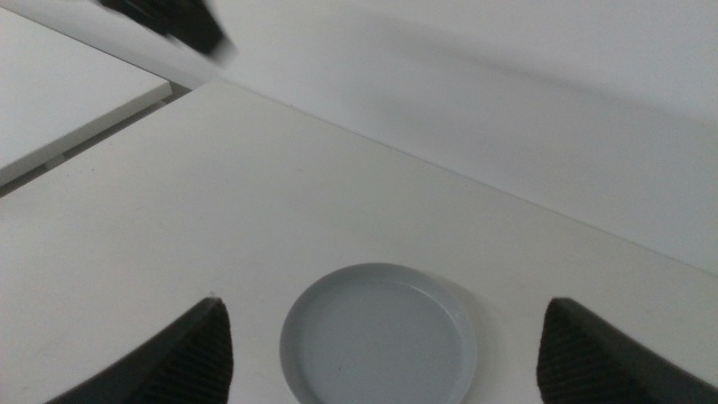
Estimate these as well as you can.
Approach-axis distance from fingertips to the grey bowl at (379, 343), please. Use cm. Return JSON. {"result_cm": 32.7}
